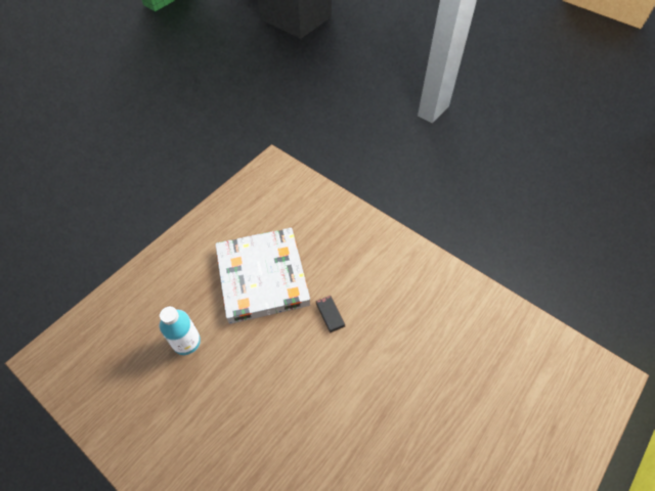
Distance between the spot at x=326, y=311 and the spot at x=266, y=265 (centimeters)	17.2
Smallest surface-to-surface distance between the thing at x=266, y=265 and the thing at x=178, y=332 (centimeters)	6.6
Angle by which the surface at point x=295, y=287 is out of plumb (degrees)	90
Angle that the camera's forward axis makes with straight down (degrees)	34
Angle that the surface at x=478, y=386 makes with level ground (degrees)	0
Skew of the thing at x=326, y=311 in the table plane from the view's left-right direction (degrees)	66
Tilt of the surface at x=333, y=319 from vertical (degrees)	89
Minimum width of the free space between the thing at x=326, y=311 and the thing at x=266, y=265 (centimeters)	1.3
